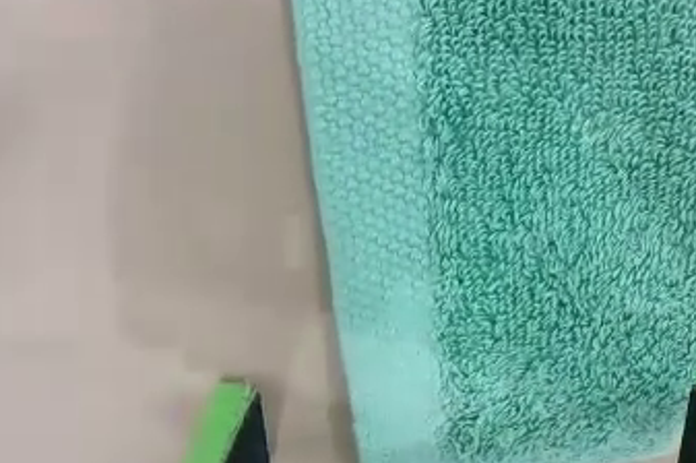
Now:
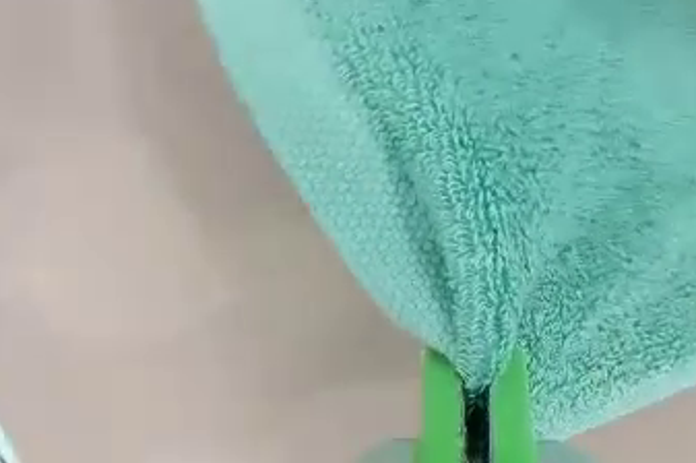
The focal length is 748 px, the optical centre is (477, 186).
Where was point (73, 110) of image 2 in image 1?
out of view
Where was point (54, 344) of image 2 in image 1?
out of view
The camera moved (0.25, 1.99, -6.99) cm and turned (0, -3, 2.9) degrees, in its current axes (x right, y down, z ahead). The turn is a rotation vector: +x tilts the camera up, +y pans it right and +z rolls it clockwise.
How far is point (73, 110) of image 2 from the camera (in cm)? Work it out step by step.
Same point in image 1: out of view, so can't triangulate
Depth ≈ 18.5 cm
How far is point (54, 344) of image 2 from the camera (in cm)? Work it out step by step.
Same point in image 1: out of view, so can't triangulate
Depth ≈ 20.9 cm
